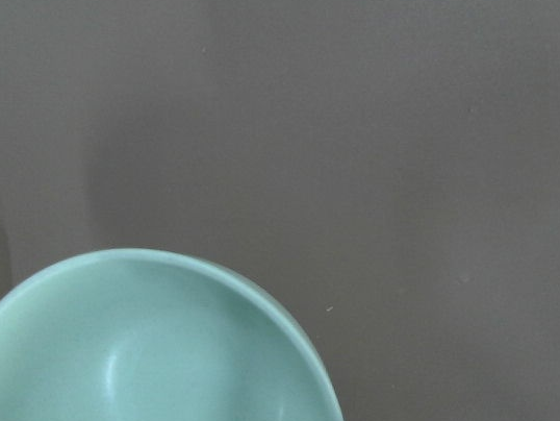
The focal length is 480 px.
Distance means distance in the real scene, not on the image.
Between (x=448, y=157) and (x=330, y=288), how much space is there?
0.101 meters

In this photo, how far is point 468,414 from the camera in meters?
0.272

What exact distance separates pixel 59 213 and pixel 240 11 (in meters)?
0.175

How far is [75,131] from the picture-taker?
316mm

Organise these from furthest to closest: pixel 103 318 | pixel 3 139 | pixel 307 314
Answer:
pixel 3 139, pixel 307 314, pixel 103 318

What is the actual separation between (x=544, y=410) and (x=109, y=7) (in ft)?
1.145

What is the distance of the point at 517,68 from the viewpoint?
25.0cm

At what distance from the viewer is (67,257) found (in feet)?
1.064

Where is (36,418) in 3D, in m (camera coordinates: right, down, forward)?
(-0.097, 0.083, 0.198)

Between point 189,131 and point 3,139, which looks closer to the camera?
point 189,131

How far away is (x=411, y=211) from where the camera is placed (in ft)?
0.886

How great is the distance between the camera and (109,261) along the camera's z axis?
19.6 centimetres

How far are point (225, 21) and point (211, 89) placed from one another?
0.133ft

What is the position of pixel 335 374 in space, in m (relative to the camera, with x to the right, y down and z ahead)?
(0.033, 0.098, 0.288)

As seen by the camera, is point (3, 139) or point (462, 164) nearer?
point (462, 164)

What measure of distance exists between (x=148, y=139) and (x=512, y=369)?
0.253 meters

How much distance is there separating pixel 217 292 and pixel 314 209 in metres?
0.098

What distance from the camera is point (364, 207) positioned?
0.276 metres

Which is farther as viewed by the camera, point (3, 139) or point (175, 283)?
point (3, 139)

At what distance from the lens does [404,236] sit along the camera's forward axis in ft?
0.893

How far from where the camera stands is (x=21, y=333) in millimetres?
194

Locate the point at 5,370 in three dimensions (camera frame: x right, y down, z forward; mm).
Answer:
(-107, 63, 194)

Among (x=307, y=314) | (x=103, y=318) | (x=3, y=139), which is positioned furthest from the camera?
(x=3, y=139)
